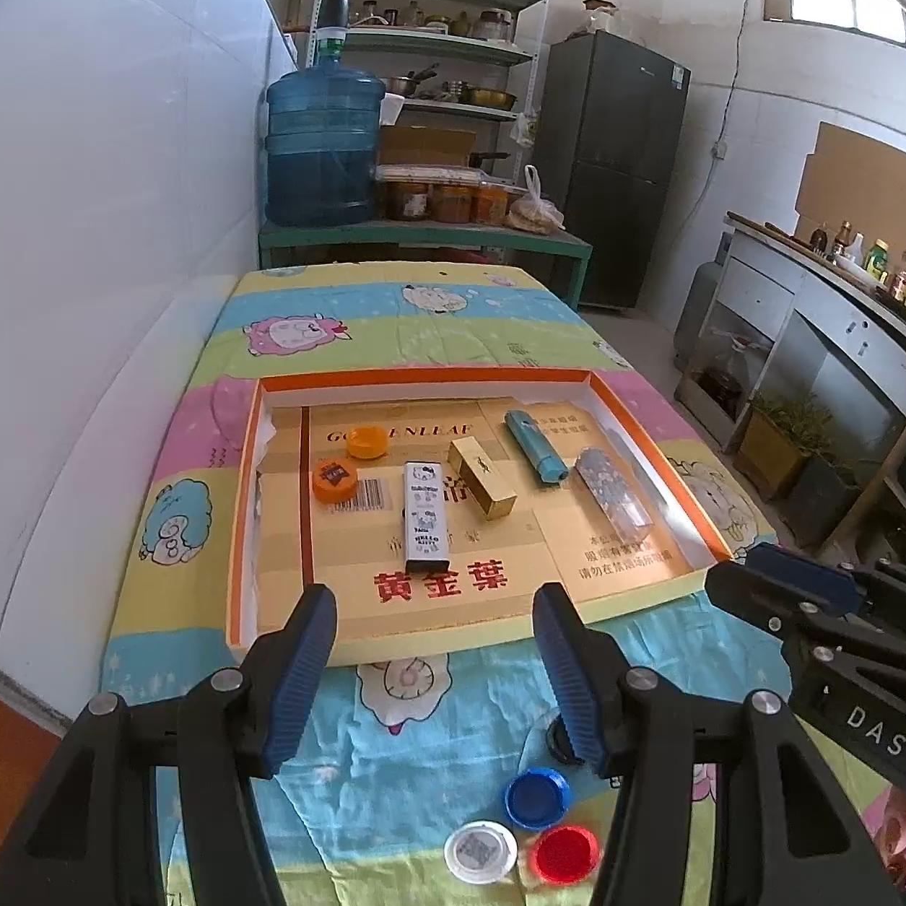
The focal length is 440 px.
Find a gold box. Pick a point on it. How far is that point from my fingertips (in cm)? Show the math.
Where the fingertips would meet: pixel (436, 593), depth ~ 13.1 cm
Gold box: pixel (483, 477), depth ~ 28.6 cm
Forward = object depth - fingertip depth = 28.6 - 13.1 = 15.5 cm
Right of the fingertips ~ 3.0 cm
Down from the fingertips ~ -3.5 cm
Straight-line distance = sqrt(forward**2 + right**2 + down**2) = sqrt(15.5**2 + 3.0**2 + (-3.5)**2) = 16.2 cm
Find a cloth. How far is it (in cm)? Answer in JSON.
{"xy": [328, 790], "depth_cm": 15.9}
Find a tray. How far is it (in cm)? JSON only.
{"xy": [245, 523], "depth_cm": 23.9}
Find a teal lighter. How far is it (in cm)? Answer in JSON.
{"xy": [535, 447], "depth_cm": 32.5}
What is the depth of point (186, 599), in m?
0.218
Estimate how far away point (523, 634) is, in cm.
21.9
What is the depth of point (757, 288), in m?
1.036
